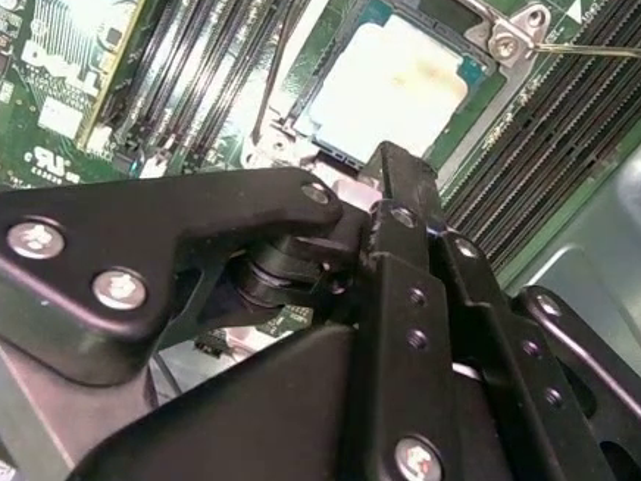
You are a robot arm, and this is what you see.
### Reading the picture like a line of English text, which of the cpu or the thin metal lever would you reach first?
the cpu

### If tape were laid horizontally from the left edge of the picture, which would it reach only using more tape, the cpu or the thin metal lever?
the thin metal lever

